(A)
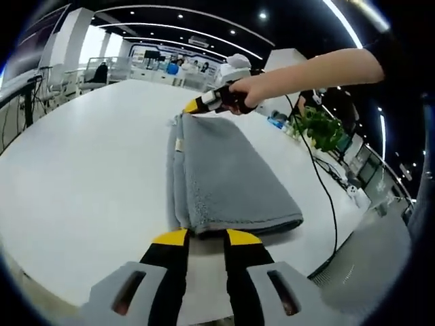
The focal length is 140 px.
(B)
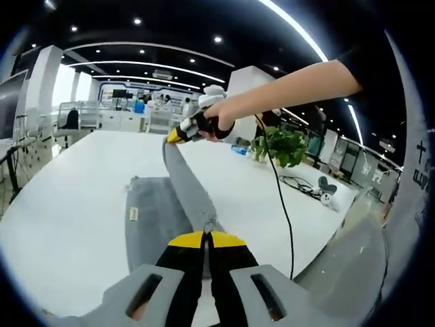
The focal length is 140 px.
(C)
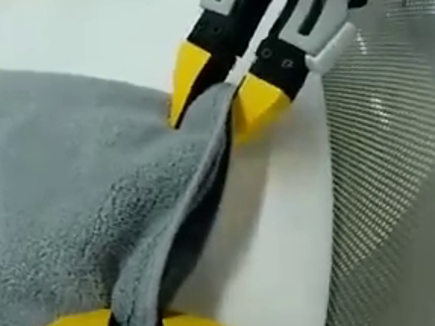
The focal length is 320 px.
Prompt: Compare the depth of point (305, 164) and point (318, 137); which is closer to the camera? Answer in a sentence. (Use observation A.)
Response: In the depth comparison of point (305, 164) and point (318, 137), the closer one is point (305, 164).

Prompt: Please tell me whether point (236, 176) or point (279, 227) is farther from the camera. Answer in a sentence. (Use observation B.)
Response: Of the pair point (236, 176) and point (279, 227), the one farther out is point (236, 176).

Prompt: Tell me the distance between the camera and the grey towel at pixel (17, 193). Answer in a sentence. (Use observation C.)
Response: Measured from the camera, the grey towel at pixel (17, 193) is 13.1 centimeters away.

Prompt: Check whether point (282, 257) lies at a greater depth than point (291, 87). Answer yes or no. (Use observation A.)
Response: No

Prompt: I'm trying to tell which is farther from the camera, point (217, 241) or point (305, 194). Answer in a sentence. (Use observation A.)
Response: From the camera's viewpoint, the farther of point (217, 241) and point (305, 194) is point (305, 194).

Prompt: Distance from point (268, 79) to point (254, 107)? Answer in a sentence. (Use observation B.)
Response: Going straight from point (254, 107) to point (268, 79) covers 400.6 centimeters.

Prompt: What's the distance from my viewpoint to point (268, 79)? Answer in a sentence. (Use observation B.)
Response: The estimated depth of point (268, 79) from the camera is 322.4 centimeters.

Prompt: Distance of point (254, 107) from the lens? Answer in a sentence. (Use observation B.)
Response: By my estimate, point (254, 107) is 25.6 centimeters from the camera.

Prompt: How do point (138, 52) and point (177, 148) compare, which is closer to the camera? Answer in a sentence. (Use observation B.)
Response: Between point (138, 52) and point (177, 148), the one closer to the camera is point (177, 148).

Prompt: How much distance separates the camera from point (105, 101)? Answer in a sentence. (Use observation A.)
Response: Point (105, 101) is at a depth of 34.0 centimeters.

